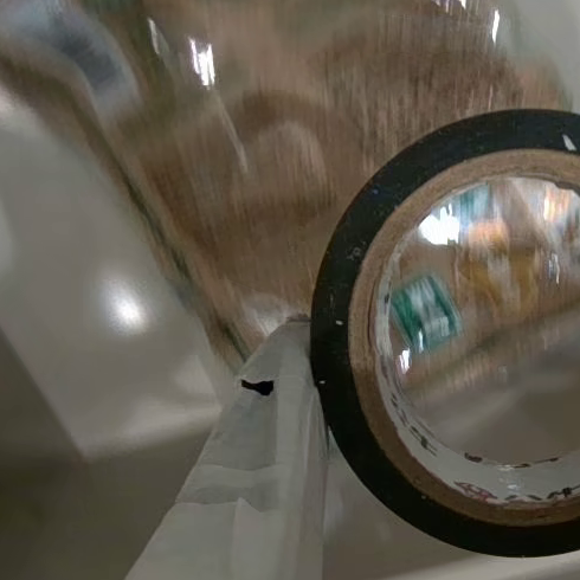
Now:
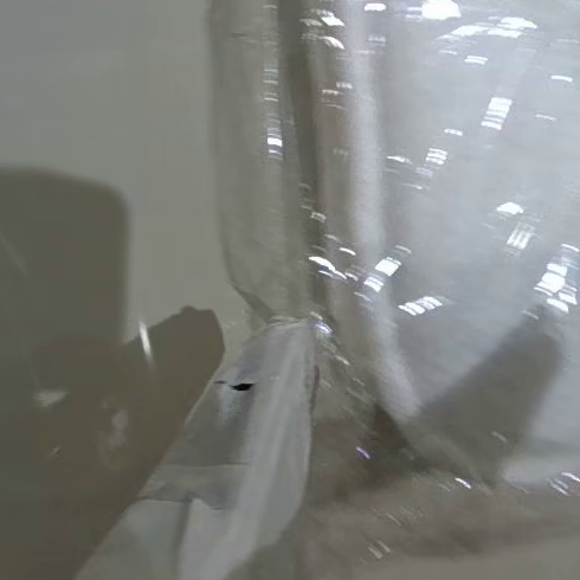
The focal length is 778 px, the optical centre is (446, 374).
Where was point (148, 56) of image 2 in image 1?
out of view
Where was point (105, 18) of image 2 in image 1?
out of view
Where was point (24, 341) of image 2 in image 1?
out of view
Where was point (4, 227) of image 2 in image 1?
out of view
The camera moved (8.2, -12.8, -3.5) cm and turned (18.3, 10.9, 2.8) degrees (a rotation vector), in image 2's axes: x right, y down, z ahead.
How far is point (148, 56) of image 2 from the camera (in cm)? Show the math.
In image 1: out of view, so can't triangulate
Depth ≈ 18.2 cm
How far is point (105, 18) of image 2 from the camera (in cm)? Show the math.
In image 1: out of view, so can't triangulate
Depth ≈ 17.8 cm
